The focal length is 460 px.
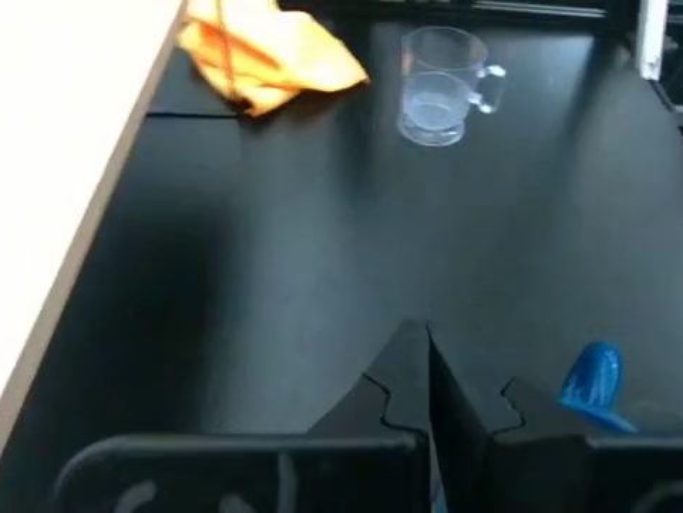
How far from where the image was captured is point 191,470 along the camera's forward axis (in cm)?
3.4

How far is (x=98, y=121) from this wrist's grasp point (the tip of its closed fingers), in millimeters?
208

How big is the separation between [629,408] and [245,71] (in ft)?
1.479

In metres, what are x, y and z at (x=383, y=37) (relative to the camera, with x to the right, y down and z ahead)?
(0.053, -0.273, 0.574)

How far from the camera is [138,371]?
31.5cm

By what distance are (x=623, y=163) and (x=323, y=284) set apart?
1.094ft

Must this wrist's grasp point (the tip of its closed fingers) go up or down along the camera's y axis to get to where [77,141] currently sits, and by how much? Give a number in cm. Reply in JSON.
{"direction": "up", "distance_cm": 7.4}

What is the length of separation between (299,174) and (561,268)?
24.3 cm

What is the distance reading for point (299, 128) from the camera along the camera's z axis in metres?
0.467

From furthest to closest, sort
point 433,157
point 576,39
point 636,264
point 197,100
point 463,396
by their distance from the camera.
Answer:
point 576,39, point 197,100, point 433,157, point 636,264, point 463,396

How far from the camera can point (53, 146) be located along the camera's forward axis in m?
0.226

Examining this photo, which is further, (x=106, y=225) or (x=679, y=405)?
(x=106, y=225)

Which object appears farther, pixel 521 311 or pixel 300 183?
pixel 300 183

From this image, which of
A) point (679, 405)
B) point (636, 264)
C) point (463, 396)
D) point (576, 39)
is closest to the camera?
point (463, 396)

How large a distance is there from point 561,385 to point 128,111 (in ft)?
1.024

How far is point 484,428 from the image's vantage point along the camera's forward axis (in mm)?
60

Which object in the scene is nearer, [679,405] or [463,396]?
[463,396]

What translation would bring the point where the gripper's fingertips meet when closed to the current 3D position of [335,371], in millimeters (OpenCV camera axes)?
(-24, 57, 205)

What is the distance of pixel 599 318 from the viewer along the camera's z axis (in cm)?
33.7

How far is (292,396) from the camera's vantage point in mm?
303

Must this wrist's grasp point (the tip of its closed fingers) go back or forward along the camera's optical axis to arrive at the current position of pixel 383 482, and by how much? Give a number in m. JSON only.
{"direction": "back", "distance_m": 0.075}

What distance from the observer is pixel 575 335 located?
32.9 cm

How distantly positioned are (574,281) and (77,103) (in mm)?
354

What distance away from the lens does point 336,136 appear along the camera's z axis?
460 mm

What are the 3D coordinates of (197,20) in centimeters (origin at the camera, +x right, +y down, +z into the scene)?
(-15.0, -24.6, 49.6)

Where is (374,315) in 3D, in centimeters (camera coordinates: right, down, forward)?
(2.5, 4.4, 34.0)

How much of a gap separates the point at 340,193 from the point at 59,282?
263mm
